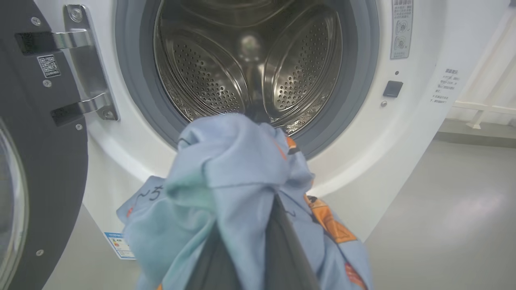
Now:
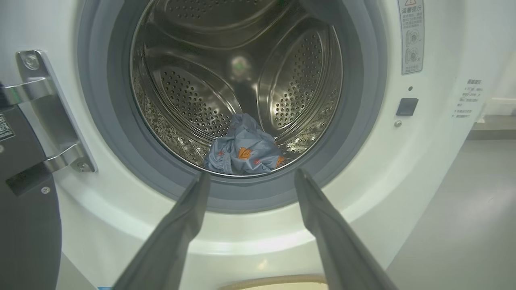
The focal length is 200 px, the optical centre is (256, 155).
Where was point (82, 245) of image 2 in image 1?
[97, 188]
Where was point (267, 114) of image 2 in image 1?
[270, 95]
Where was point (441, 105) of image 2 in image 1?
[422, 90]
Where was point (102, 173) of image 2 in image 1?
[123, 123]
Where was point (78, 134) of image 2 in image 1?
[107, 84]
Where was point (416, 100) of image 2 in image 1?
[401, 83]
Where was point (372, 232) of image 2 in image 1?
[353, 202]
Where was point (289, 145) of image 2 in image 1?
[289, 126]
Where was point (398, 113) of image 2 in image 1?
[384, 94]
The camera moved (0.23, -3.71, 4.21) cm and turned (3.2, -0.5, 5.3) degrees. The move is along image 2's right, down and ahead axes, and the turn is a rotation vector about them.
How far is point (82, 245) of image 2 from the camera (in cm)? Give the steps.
Match in image 1: (97, 188)
Lens distortion: too large to triangulate
Estimated depth ≈ 29.7 cm
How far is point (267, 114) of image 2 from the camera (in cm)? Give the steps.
Match in image 1: (270, 95)
Lens distortion: small
With the camera's turn undone = (270, 95) rotated by (-3.2, 0.5, -5.3) degrees = (267, 106)
Parallax in y = 106 - 114 = -8 px, too small to triangulate
Estimated depth ≈ 62.0 cm
